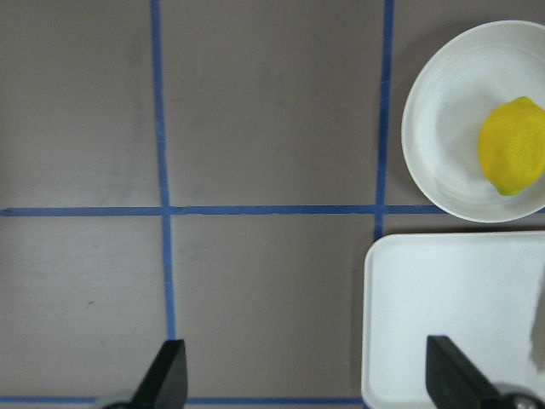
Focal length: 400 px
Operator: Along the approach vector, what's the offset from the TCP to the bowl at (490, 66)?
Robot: About 27.1 cm, forward only.
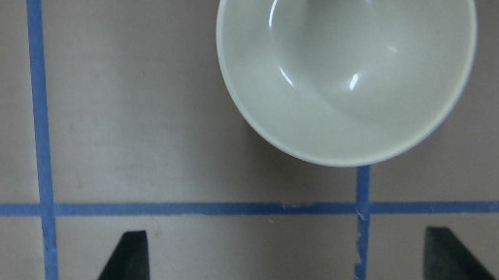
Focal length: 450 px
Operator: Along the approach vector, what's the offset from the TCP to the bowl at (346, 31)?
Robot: About 17.8 cm, forward only.
